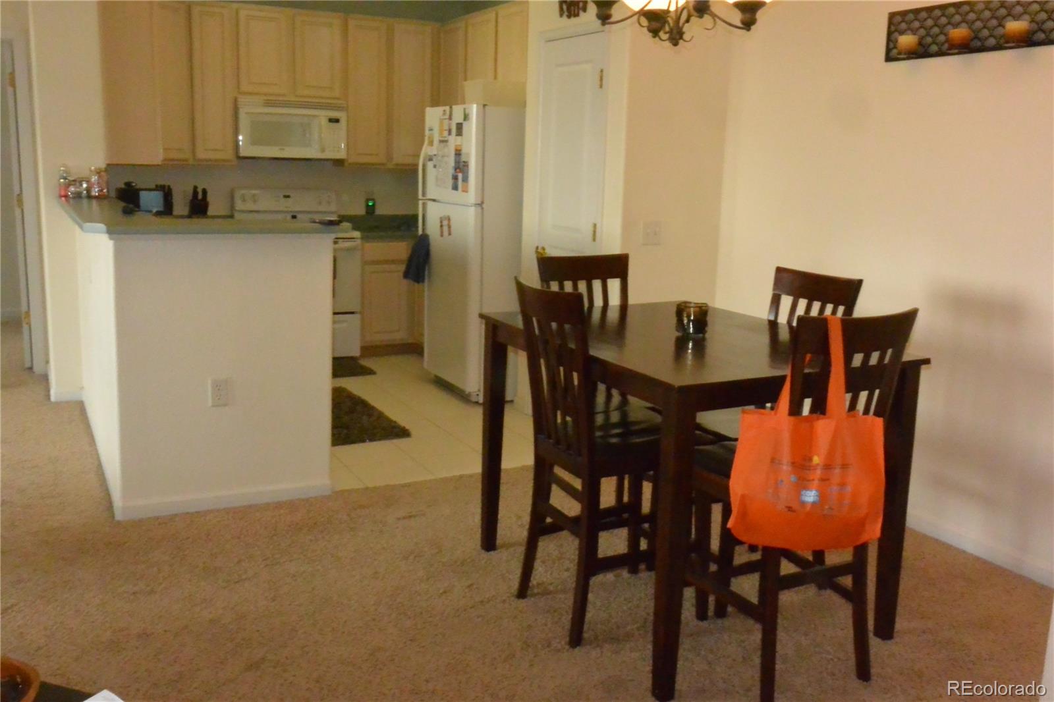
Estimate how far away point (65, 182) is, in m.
5.258
